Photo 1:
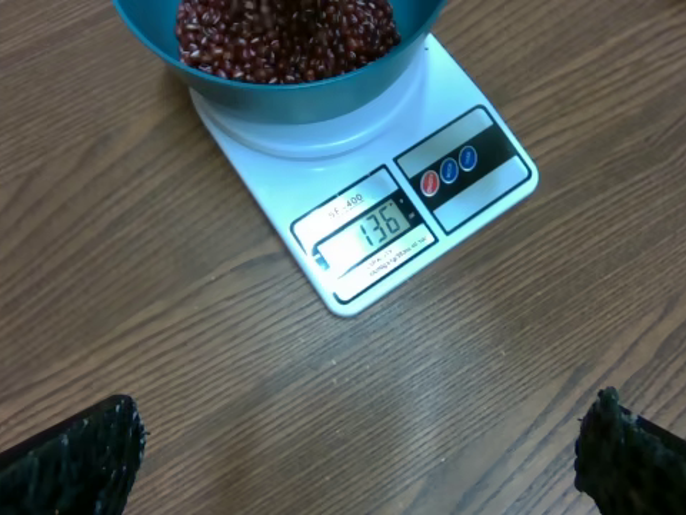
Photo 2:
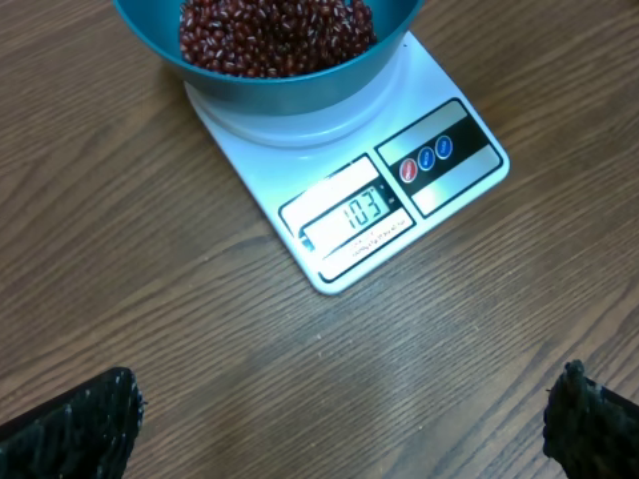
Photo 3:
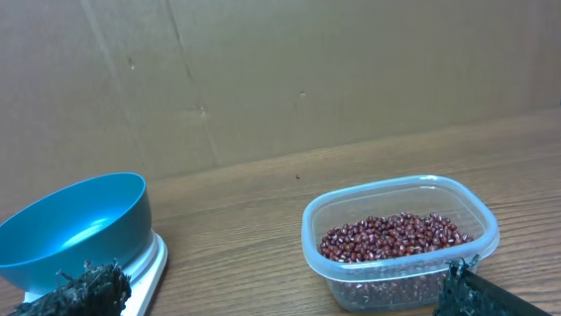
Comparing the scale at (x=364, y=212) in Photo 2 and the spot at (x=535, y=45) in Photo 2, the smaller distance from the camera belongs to the scale at (x=364, y=212) in Photo 2.
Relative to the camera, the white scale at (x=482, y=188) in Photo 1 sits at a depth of 27.3 cm.
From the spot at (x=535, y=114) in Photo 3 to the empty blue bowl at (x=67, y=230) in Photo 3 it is 76.9 cm.
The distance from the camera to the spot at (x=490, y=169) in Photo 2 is 27.2 cm.
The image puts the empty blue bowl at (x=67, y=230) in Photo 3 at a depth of 41.5 cm.
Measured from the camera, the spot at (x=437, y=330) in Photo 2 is 26.3 cm away.
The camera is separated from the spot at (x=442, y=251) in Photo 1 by 26.6 cm.
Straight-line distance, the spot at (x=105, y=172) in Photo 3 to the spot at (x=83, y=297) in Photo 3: 66.5 cm.
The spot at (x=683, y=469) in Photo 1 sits 6.5 cm from the camera.
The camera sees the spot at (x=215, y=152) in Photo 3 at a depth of 63.8 cm.
